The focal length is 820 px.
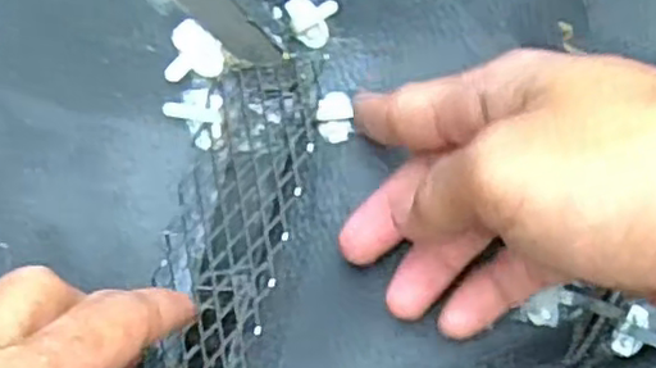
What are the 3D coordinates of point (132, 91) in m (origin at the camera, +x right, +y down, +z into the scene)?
(-0.071, -0.033, 0.298)

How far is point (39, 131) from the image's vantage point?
0.29 meters

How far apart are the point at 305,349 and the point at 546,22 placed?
0.16 m

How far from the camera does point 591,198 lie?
189mm

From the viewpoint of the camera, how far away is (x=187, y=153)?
298 millimetres

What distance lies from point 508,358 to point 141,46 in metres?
0.17

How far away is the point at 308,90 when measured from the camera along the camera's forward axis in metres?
0.33

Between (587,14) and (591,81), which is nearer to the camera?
(591,81)

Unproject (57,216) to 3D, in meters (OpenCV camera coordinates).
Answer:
(-0.097, 0.011, 0.292)

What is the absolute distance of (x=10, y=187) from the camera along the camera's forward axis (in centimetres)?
29.2

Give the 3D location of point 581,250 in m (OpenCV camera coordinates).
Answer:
(0.060, 0.016, 0.193)

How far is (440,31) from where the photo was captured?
31.8cm

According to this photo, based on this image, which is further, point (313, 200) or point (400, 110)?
point (313, 200)

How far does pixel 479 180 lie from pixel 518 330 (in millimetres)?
102

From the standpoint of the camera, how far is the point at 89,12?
0.29 metres

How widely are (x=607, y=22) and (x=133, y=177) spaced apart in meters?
0.20

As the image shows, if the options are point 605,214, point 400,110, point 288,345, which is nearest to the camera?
point 605,214

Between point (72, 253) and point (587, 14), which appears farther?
point (587, 14)

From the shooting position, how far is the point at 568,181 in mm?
192

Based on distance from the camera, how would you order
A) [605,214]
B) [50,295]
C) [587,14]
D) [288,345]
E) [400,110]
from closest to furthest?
1. [605,214]
2. [50,295]
3. [400,110]
4. [288,345]
5. [587,14]

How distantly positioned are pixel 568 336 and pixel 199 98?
6.24 inches

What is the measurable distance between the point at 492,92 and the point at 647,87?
0.05 metres

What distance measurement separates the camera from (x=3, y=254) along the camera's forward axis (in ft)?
0.95
